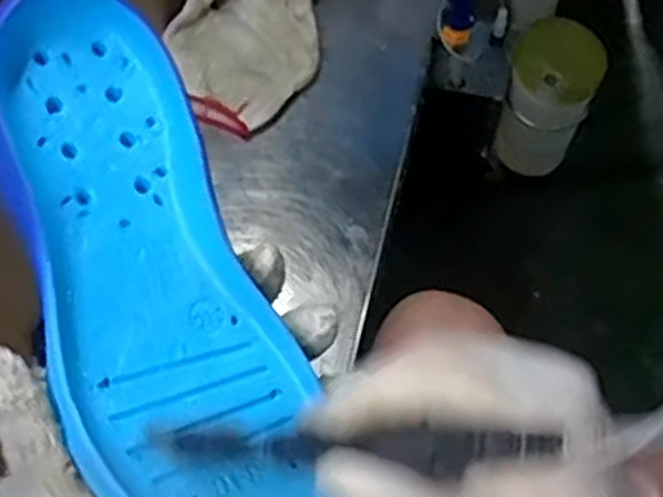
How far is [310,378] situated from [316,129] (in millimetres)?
347

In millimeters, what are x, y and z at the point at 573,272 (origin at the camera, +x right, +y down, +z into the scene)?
(376, 39, 1305)

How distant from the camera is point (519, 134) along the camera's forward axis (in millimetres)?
763

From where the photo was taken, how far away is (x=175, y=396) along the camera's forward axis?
1.033 feet

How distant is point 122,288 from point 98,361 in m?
0.029

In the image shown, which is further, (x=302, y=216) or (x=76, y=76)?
(x=302, y=216)

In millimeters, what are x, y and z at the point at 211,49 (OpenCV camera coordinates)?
(-89, -147, 655)

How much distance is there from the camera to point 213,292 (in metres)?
0.332

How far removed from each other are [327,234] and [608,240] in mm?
806

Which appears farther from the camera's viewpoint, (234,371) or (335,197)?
(335,197)

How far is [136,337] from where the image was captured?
0.318m

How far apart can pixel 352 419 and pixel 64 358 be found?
0.366 feet

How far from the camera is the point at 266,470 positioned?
312 millimetres

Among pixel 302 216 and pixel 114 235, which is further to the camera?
pixel 302 216

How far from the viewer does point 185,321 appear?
0.326m

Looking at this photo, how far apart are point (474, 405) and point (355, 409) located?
3.6 centimetres

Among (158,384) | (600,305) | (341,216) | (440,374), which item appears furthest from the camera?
(600,305)

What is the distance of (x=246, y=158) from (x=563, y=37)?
296 mm

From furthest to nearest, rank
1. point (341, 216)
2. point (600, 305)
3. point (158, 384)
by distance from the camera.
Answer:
point (600, 305) > point (341, 216) > point (158, 384)

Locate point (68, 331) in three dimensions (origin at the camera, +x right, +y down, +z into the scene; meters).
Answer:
(-0.093, 0.030, 0.307)

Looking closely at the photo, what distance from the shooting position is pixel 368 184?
0.615m

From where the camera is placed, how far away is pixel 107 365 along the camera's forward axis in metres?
0.311

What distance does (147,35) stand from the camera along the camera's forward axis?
1.110 feet
